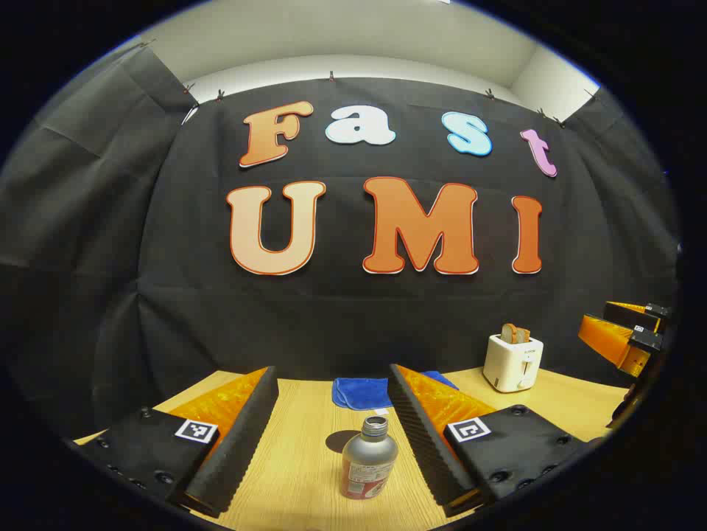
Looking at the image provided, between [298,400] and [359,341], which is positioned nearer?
[298,400]

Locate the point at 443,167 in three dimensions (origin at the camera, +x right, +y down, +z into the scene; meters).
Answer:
(0.282, -0.339, 0.627)

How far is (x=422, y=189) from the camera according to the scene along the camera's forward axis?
611mm

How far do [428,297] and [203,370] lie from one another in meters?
0.699

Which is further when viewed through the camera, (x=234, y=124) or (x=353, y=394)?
(x=234, y=124)

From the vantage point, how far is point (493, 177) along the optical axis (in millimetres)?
637

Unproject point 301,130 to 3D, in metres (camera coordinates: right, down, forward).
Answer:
(-0.147, -0.470, 0.601)

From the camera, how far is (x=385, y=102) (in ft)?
2.080

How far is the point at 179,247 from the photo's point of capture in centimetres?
54.4

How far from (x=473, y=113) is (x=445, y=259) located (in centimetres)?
69.3

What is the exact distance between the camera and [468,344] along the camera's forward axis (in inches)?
24.51

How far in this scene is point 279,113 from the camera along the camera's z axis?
0.599 metres

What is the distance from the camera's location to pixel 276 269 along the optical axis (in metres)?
0.573

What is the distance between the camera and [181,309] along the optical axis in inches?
20.96

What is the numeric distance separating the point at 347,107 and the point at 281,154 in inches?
12.00

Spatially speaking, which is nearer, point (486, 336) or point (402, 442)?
point (402, 442)

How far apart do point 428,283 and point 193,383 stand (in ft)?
2.575
